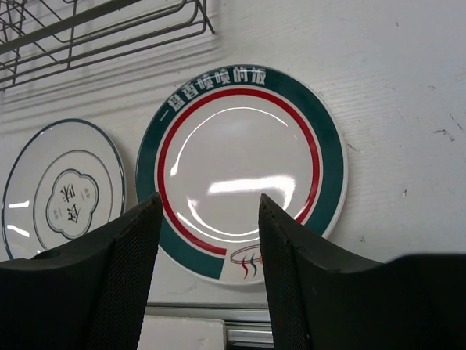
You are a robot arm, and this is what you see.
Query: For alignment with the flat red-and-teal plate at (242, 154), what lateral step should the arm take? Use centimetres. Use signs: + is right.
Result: 2.5
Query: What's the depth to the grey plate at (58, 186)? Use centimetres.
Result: 38.7
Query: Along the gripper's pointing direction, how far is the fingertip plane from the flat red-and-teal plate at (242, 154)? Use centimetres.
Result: 11.4
